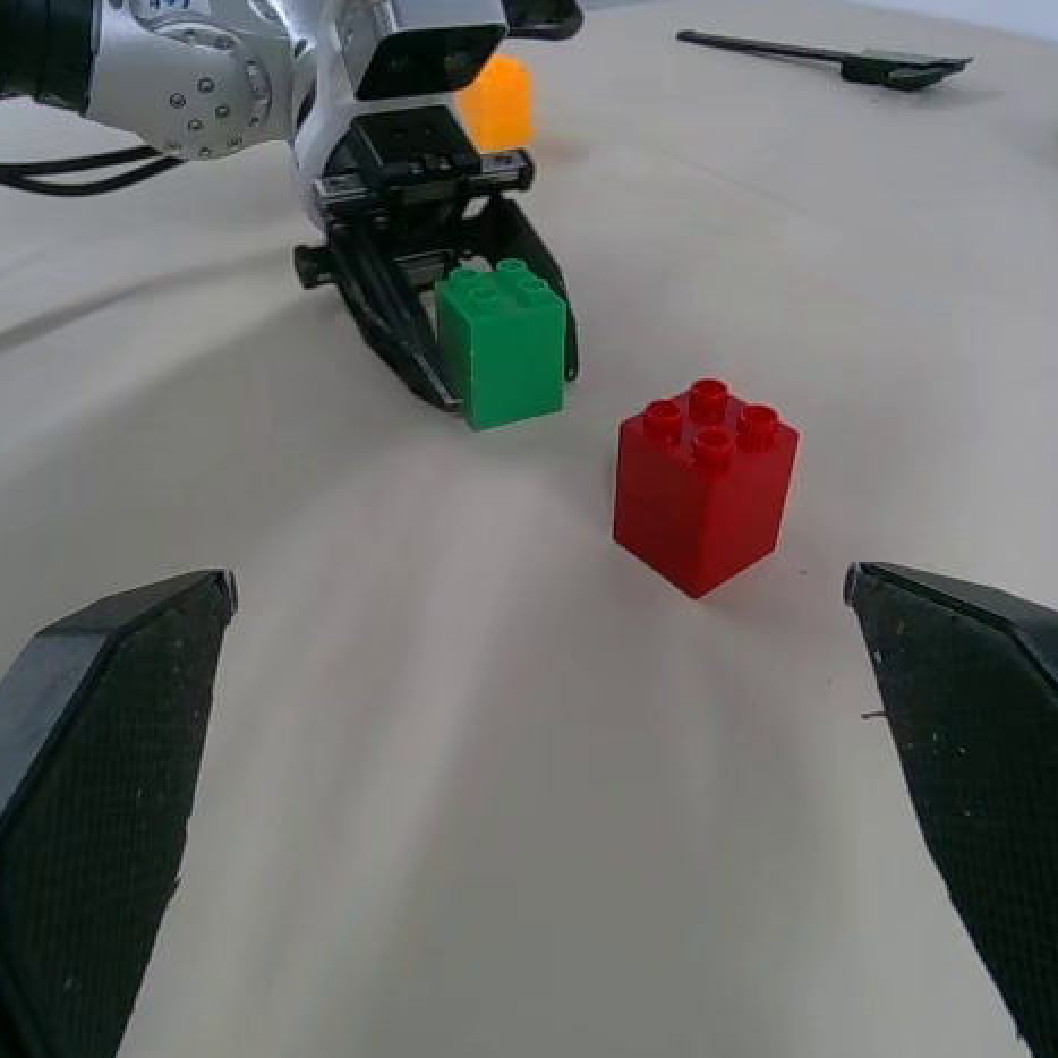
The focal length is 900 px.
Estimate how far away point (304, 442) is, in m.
0.280
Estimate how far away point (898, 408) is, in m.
0.280
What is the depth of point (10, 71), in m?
0.298
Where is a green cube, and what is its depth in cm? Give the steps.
Location: (499, 320)
Endpoints: (445, 354), (565, 330)
Size in pixels = √((565 − 445)² + (354 − 330)²) = 122 px
Real size ≈ 3.8 cm
Distance from the camera = focal length × real size ÷ size in pixels = 900 × 3.8 ÷ 122 = 28.0 cm
